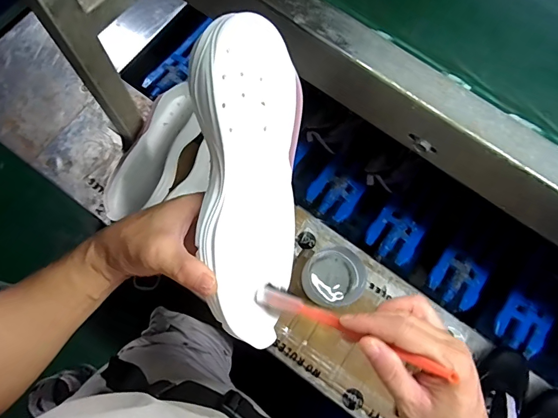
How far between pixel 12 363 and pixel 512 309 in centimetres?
76.3

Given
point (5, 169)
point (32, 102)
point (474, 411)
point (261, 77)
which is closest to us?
point (474, 411)

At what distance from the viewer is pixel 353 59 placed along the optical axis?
0.372m

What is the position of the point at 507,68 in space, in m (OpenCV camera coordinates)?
(0.221, -0.136, 0.380)

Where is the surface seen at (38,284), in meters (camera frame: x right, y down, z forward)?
(-0.206, 0.064, 0.337)

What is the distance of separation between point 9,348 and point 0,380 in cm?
2.9

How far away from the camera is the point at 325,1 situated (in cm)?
38.6

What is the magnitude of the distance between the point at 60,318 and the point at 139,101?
504 mm

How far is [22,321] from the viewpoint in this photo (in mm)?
335

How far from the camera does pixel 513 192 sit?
381 mm

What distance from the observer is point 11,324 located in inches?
13.08

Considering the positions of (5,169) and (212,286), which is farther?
(5,169)

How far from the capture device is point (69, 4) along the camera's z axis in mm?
437

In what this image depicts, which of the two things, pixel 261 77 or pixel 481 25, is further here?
pixel 481 25

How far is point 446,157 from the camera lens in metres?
0.402

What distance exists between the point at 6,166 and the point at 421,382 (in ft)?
5.173

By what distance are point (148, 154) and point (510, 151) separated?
53.6 centimetres

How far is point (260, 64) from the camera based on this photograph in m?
0.331

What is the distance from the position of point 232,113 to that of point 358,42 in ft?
0.486

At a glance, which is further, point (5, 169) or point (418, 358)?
point (5, 169)

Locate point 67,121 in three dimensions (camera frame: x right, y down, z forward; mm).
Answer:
(-395, -164, 734)

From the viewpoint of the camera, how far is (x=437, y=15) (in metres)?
0.390

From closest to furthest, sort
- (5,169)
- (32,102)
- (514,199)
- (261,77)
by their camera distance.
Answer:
(261,77) → (514,199) → (32,102) → (5,169)
